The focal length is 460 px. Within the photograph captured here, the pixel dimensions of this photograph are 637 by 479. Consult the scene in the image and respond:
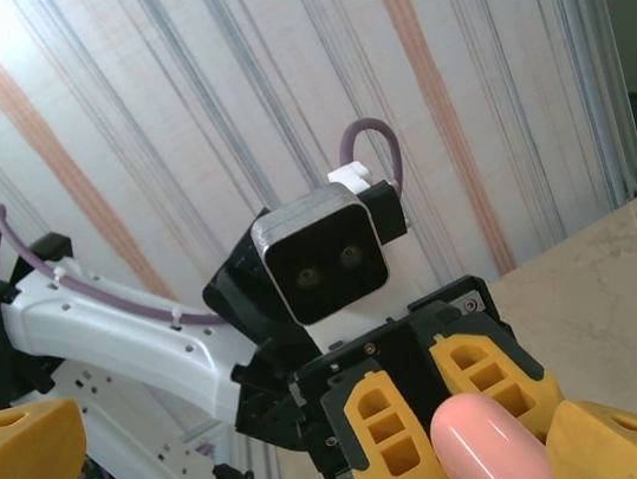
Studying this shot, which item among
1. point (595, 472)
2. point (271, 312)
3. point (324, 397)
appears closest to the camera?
point (595, 472)

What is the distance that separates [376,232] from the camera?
0.170m

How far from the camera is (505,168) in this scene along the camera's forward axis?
2.520 ft

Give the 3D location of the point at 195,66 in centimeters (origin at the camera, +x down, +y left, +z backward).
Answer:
(-24.0, 17.1, -64.7)

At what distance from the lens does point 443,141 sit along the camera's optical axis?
73.8 cm

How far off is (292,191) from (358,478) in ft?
1.998

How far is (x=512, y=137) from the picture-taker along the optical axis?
754 mm

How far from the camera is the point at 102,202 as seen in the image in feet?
2.229

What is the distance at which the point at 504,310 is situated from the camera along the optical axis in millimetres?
681

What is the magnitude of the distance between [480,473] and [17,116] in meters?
0.725

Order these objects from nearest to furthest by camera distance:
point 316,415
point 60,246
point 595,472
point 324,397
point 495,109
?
point 595,472 < point 324,397 < point 316,415 < point 60,246 < point 495,109

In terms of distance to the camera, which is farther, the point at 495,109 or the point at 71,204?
the point at 495,109

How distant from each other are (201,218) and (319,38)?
314 mm

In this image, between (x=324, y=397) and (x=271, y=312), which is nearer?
(x=324, y=397)

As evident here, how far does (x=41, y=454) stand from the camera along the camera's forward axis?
80mm

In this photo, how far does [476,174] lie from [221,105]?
1.376 ft

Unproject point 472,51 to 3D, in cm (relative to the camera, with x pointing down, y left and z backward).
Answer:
(-28.2, -23.0, -70.0)

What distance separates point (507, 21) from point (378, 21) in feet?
0.645

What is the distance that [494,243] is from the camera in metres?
0.806

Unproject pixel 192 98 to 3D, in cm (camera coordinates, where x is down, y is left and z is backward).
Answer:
(-19.9, 17.9, -65.8)

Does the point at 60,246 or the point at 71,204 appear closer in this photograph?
the point at 60,246

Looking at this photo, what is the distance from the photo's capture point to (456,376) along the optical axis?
0.149m

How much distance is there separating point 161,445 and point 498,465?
0.406 meters
